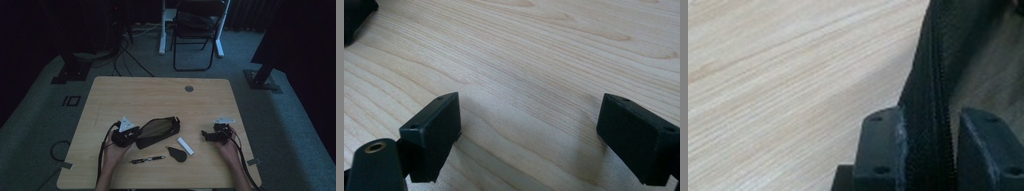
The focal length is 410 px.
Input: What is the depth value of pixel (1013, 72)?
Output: Approximately 8.4 inches.
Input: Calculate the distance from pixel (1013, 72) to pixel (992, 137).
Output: Roughly 5.5 inches in a straight line.
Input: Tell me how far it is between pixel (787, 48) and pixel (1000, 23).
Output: Just about 4.8 inches.
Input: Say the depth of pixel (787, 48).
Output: Maybe 9.2 inches.
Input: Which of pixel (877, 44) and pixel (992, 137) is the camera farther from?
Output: The farther one is pixel (877, 44).
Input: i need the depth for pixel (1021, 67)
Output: I'd estimate 8.5 inches.
